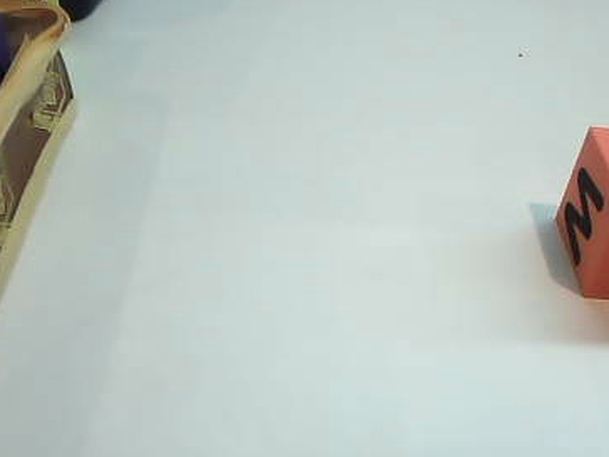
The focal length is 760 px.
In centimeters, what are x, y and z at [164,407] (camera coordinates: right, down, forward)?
(-4.3, 5.6, 24.7)

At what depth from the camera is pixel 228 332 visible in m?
0.272

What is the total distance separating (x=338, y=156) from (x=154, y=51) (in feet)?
0.421

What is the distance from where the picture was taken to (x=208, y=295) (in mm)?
284

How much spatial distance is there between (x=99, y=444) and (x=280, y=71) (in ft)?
0.773

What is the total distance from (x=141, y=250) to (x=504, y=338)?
5.56 inches

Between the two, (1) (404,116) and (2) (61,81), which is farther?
(1) (404,116)

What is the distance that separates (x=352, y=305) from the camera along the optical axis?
11.23 inches

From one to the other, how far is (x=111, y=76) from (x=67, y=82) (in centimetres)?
3.8

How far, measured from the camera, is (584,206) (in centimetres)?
30.4

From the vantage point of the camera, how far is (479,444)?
0.243 meters

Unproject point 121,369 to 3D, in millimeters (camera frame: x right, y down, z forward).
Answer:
(-58, 45, 258)

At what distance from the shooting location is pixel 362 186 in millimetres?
341

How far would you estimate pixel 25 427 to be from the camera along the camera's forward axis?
0.785ft

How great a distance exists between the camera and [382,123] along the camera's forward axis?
0.382m

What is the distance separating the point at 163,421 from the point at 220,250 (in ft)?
0.258

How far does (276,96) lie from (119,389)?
190 mm

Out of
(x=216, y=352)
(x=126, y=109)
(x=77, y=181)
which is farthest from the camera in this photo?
(x=126, y=109)

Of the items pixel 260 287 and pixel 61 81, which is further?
pixel 61 81

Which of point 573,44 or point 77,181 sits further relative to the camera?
point 573,44

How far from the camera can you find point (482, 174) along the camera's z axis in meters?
0.356

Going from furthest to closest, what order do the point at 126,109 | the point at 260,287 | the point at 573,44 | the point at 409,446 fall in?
the point at 573,44 > the point at 126,109 > the point at 260,287 > the point at 409,446

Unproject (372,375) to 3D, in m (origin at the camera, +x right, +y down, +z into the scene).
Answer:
(0.023, 0.050, 0.261)
